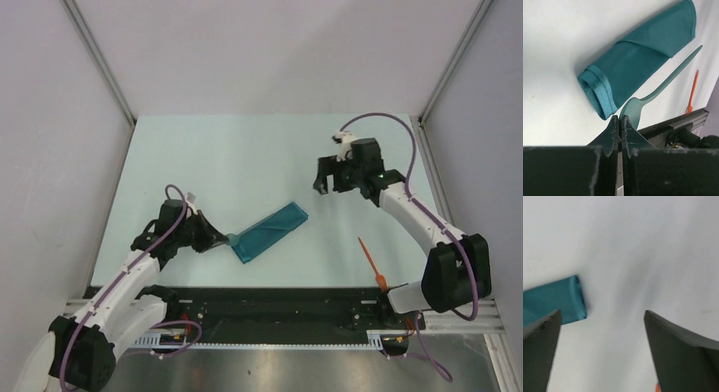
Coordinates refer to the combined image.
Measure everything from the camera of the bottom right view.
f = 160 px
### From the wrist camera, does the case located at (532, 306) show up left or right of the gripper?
My answer: left.

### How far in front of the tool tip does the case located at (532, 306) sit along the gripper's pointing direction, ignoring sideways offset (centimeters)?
That'd be 10 cm.

